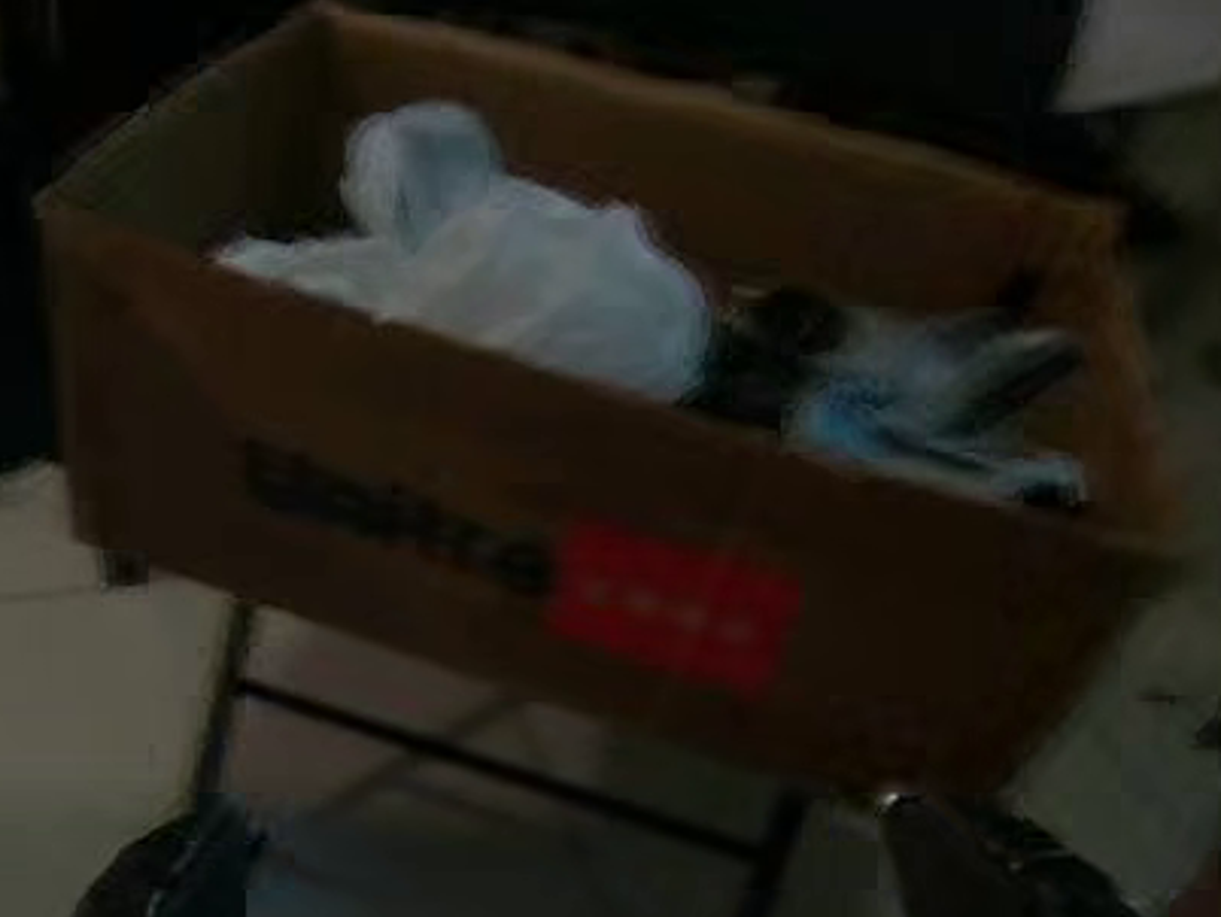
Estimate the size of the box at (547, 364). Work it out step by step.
Actual size ≈ 43.6 cm
Edge pixels: (44, 204), (1167, 562)
Size in pixels = √((1167 - 44)² + (562 - 204)²) = 1179 px
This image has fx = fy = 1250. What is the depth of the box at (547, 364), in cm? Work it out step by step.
Distance = focal length · actual size / size in pixels = 1250 · 43.6 / 1179 = 46.2 cm
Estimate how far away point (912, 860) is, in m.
0.10
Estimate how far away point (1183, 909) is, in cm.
100.1
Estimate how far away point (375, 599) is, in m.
0.56
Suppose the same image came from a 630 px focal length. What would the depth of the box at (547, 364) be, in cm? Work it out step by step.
Distance = focal length · actual size / size in pixels = 630 · 43.6 / 1179 = 23.3 cm
